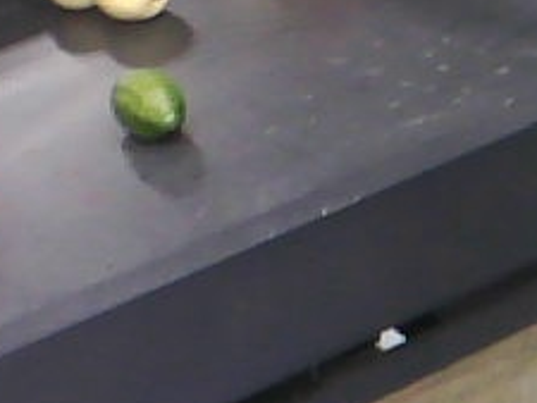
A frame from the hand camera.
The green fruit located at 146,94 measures 2.4 in across.
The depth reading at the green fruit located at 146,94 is 37.3 in.
